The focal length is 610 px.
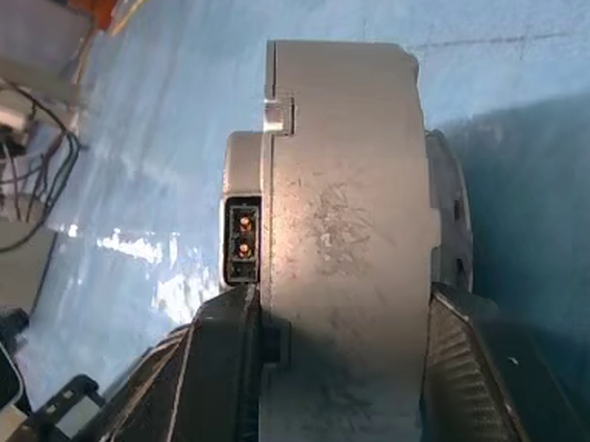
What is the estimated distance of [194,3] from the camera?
0.468 metres

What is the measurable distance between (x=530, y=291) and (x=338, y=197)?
0.187 ft

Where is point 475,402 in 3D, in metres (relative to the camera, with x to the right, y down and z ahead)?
(0.022, 0.022, 0.073)

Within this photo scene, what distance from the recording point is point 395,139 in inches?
3.86

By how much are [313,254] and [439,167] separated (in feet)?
0.123

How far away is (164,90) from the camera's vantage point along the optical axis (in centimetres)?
47.5

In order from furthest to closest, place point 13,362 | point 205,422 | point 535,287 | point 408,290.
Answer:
point 13,362
point 535,287
point 408,290
point 205,422

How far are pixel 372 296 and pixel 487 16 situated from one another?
112 millimetres

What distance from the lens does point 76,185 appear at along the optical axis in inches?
28.65

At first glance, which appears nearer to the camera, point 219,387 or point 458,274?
point 219,387

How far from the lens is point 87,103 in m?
0.858

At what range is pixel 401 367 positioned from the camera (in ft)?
0.297

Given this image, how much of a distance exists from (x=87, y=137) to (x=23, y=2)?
454 millimetres

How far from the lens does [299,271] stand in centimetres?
9.0

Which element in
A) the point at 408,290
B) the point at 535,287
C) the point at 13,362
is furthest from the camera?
the point at 13,362

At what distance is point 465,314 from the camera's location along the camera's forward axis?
0.079m

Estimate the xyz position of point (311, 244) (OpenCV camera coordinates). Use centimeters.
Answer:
(0.3, 0.4, 9.1)

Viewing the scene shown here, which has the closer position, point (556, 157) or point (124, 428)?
point (124, 428)

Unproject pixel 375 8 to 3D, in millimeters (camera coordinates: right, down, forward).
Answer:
(29, -78, 226)

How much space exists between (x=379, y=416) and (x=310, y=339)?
0.055ft

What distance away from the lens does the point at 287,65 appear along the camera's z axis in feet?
0.359

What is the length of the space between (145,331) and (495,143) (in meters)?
0.246

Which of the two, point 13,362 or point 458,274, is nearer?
point 458,274
